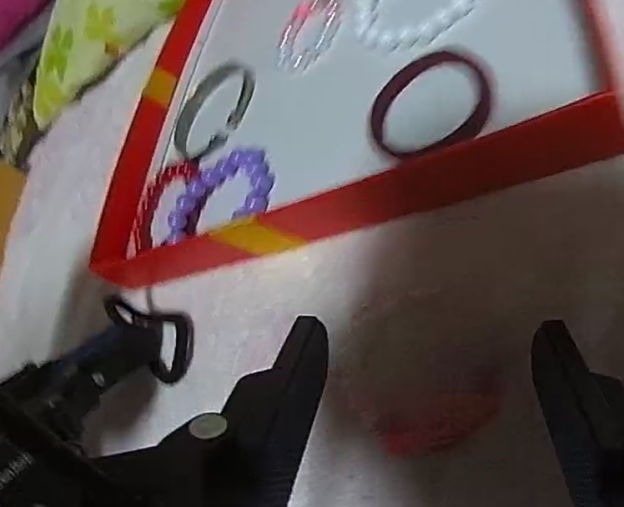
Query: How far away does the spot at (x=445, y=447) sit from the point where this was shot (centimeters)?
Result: 13.6
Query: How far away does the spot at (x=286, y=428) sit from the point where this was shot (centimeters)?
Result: 9.3
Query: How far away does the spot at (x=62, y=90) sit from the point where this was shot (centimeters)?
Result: 56.9
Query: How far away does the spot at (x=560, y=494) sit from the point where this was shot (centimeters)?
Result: 11.0
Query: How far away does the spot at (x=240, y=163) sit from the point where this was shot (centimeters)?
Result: 24.1
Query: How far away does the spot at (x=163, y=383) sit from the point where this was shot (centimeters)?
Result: 23.5
